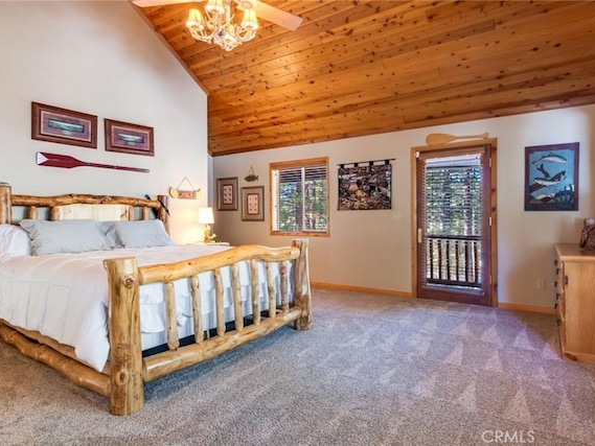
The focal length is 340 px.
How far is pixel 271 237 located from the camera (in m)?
6.12

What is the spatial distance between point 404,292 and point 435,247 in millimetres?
1064

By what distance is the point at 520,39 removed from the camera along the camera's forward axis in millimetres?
3187

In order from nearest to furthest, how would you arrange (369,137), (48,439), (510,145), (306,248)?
(48,439)
(306,248)
(510,145)
(369,137)

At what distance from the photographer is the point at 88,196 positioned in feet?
12.7

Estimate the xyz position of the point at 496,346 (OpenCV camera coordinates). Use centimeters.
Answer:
(170, 105, 293)

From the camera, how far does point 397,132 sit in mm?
4809

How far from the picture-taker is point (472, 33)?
3.24 metres

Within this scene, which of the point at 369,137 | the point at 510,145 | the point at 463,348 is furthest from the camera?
the point at 369,137

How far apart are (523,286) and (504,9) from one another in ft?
9.64

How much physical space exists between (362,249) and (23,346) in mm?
3996

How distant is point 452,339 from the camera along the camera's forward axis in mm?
3091

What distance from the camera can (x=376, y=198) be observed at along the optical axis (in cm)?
499

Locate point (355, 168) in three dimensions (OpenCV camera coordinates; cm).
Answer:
(87, -82, 518)

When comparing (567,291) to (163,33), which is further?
(163,33)

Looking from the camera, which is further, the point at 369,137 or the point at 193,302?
the point at 369,137

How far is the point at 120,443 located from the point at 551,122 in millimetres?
4812

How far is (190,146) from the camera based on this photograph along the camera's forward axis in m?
5.07

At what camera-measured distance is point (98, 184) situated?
13.4 feet

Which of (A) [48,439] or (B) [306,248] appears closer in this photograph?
(A) [48,439]

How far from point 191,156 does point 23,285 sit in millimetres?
2924

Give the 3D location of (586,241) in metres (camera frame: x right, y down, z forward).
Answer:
(2.63, 0.17, 3.13)

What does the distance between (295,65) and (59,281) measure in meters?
3.38
